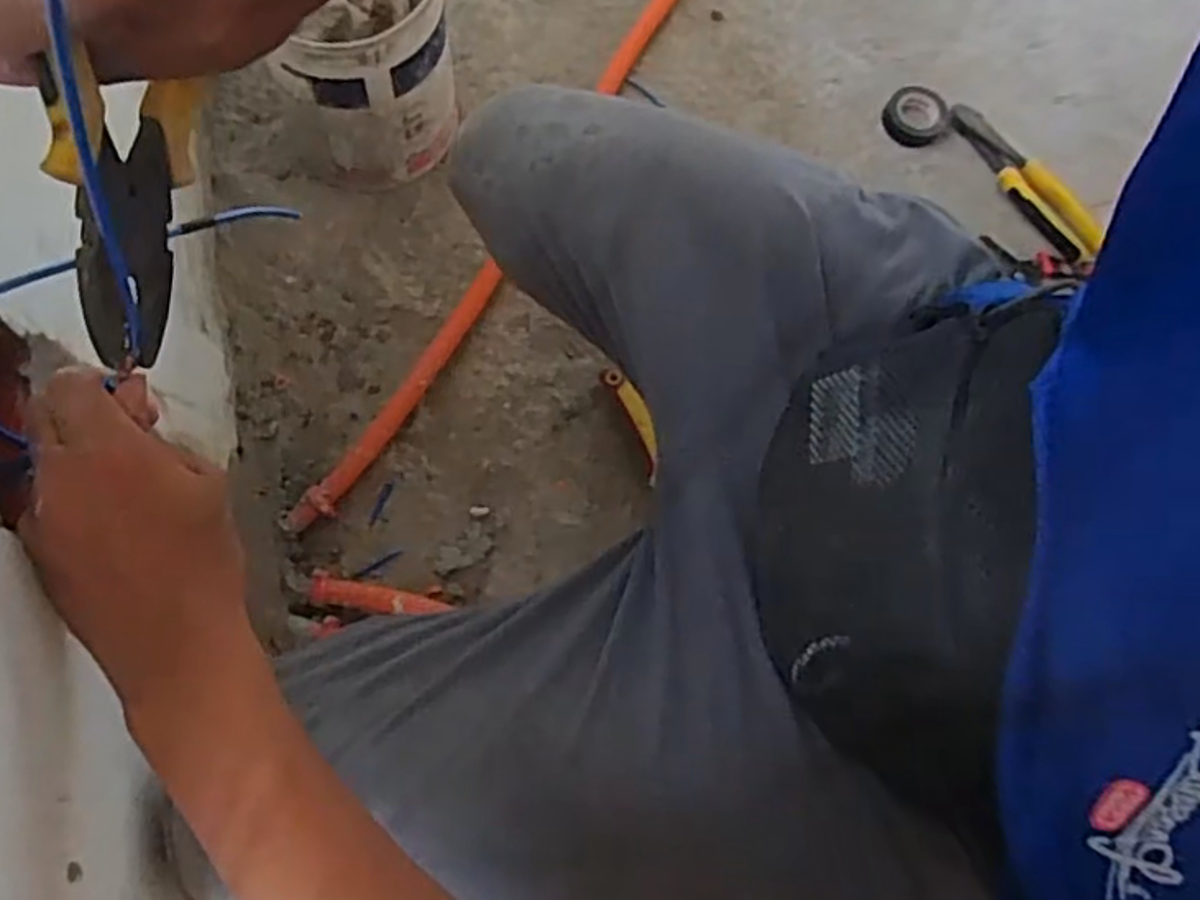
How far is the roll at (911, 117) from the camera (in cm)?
92.8
